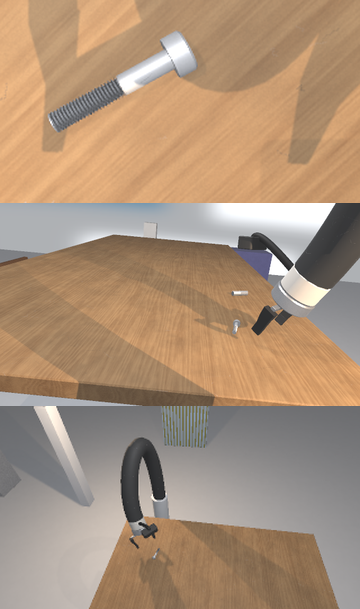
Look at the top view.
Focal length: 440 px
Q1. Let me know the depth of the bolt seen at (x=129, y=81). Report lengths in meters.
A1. About 0.152 m from the camera.

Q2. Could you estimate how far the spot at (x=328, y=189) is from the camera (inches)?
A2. Approximately 6.7 in.

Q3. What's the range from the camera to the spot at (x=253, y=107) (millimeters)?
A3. 167 mm.

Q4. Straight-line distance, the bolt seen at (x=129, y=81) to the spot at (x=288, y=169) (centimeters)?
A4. 6.8 cm or so.

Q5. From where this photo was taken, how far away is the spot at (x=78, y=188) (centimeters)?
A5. 16.3 cm, roughly.

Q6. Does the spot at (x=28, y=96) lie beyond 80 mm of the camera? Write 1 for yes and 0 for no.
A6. 1

